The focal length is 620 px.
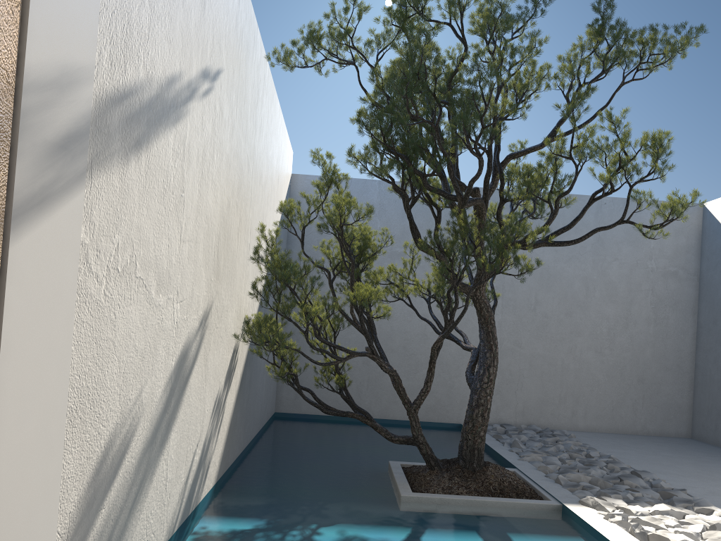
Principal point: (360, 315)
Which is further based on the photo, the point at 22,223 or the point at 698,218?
the point at 698,218

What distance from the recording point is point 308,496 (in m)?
3.83

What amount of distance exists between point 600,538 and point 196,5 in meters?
3.24

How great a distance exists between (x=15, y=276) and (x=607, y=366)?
6968 millimetres

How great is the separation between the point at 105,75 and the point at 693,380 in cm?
734

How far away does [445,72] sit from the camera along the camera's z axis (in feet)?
12.1

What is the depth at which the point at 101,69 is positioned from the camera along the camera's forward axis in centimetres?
171

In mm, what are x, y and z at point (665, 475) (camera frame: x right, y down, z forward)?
(2432, 1272, 4973)

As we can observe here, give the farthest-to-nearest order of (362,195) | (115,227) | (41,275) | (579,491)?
1. (362,195)
2. (579,491)
3. (115,227)
4. (41,275)

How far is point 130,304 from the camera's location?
2.07m

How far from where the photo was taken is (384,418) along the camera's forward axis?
7.16 meters

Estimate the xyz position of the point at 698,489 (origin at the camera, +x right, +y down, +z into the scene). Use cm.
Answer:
(245, 126, 451)

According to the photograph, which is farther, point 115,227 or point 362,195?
point 362,195

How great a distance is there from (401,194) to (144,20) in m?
2.29

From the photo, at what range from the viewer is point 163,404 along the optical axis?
2544 millimetres

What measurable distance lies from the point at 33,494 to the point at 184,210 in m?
1.48

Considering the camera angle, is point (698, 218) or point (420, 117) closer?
point (420, 117)

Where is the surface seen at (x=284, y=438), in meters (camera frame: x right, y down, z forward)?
(-0.71, 1.13, 5.75)

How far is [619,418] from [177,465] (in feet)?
19.3

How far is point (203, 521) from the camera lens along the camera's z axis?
321 cm

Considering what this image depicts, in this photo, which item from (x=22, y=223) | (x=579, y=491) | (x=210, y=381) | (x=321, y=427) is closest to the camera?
(x=22, y=223)

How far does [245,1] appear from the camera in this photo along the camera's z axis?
12.2 ft

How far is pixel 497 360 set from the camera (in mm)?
4282
